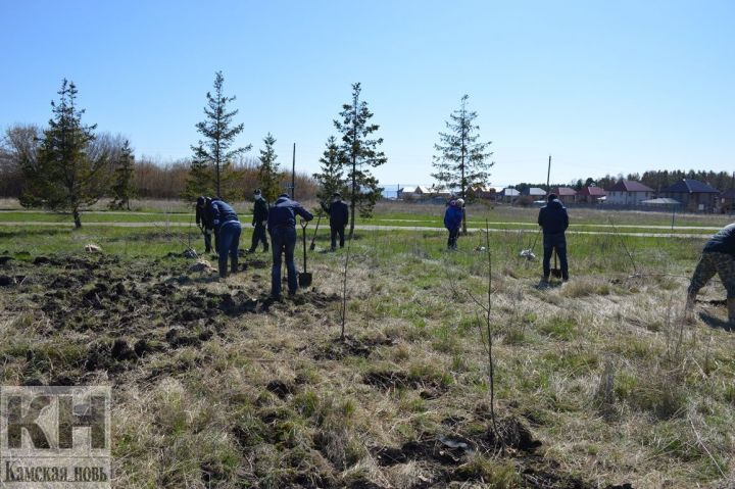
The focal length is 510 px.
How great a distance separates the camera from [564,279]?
1034 centimetres

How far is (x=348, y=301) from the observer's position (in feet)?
25.6

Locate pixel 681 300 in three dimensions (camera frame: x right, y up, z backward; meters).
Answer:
(5.21, -0.93, -8.53)

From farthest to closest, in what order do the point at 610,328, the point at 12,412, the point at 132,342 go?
the point at 610,328 > the point at 132,342 > the point at 12,412

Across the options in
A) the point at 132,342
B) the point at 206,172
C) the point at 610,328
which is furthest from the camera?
the point at 206,172

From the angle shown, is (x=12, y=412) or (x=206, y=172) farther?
(x=206, y=172)

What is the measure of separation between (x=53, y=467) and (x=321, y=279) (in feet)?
22.5

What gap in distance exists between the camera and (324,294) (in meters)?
8.34

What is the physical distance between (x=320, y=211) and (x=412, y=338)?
10.9 feet

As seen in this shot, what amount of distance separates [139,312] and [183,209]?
40716 mm

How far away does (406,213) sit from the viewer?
136 ft

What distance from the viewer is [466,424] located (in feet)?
13.1

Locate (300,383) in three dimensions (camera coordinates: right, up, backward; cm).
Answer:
(-60, -125, -463)

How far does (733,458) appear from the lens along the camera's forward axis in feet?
11.5

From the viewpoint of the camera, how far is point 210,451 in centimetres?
337

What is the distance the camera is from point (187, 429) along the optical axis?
12.0ft

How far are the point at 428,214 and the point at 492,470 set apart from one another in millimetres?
37432

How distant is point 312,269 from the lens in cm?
1125

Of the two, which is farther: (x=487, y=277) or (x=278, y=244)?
(x=487, y=277)

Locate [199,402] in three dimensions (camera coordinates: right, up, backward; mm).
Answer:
(-1302, -1227, -3982)

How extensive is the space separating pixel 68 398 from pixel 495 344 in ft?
13.9

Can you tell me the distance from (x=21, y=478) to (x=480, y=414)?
3170 millimetres
